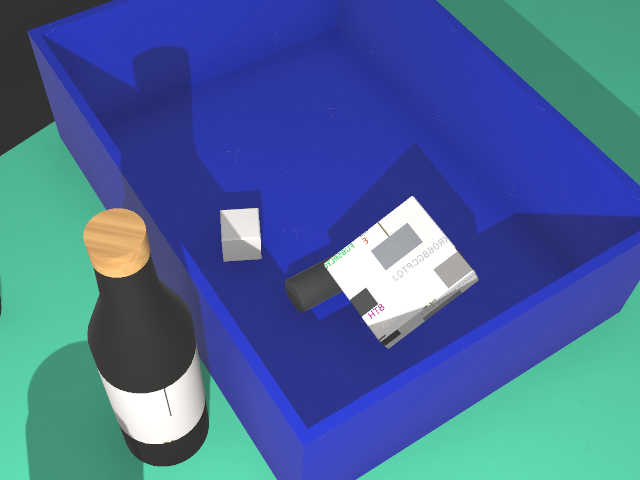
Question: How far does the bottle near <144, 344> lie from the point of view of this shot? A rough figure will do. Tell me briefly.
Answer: Maybe 46cm.

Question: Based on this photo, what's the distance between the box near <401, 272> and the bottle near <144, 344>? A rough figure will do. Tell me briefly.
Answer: ~21cm

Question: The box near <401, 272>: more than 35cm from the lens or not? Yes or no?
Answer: yes

